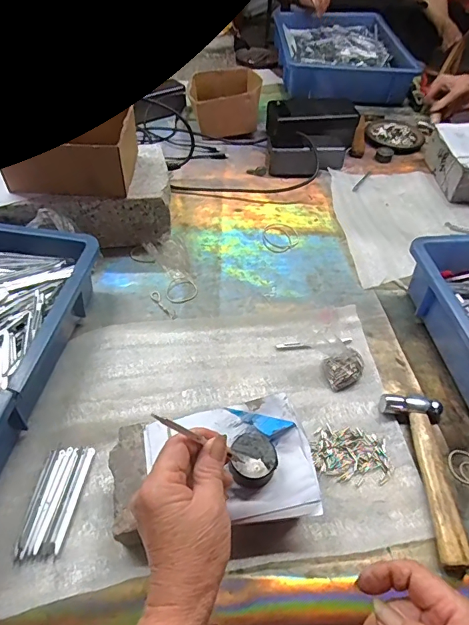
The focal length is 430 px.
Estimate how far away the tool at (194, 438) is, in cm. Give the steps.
Opposite edges: (151, 415), (243, 462)
Actual size parallel to the image plane ~ 7.5 cm
Apparent size = sqrt((243 - 151)**2 + (462 - 415)**2) = 103 px
Depth = focal length * actual size / apparent size = 430 * 7.5 / 103 = 31.3 cm
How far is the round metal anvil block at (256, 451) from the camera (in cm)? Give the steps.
Opposite edges: (253, 430), (252, 489)
Actual size parallel to the image plane ~ 4.9 cm
Apparent size = sqrt((253 - 252)**2 + (489 - 430)**2) = 59 px
Depth = focal length * actual size / apparent size = 430 * 4.9 / 59 = 35.7 cm
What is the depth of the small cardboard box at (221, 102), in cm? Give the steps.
Opposite edges: (188, 95), (260, 95)
Actual size parallel to the image plane ~ 14.0 cm
Apparent size = 260 - 188 = 72 px
Depth = focal length * actual size / apparent size = 430 * 14.0 / 72 = 83.6 cm
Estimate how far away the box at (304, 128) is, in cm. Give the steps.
Opposite edges: (265, 122), (359, 122)
Actual size parallel to the image plane ~ 16.6 cm
Apparent size = 359 - 265 = 94 px
Depth = focal length * actual size / apparent size = 430 * 16.6 / 94 = 75.9 cm
